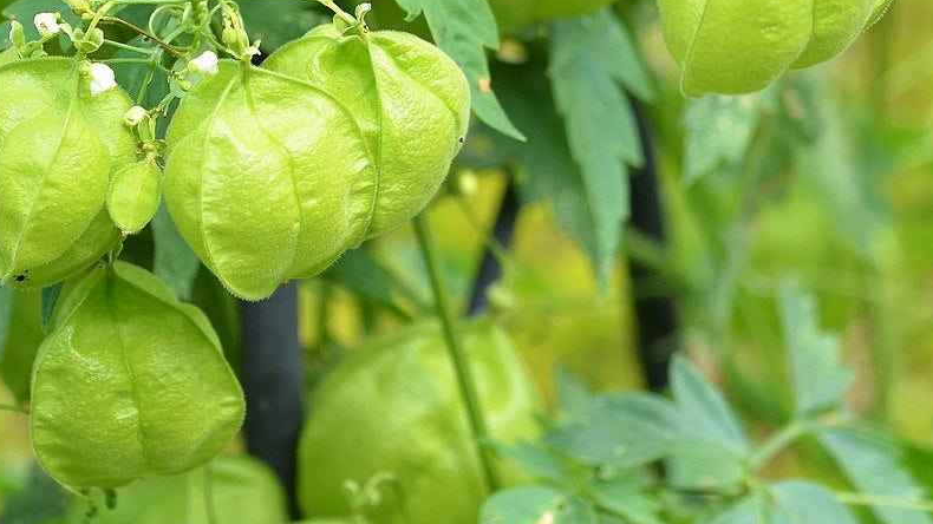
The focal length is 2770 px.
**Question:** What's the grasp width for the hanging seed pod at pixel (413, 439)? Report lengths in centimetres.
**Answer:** roughly 3.4 cm

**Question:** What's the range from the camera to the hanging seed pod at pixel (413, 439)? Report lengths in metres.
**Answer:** About 0.397 m.

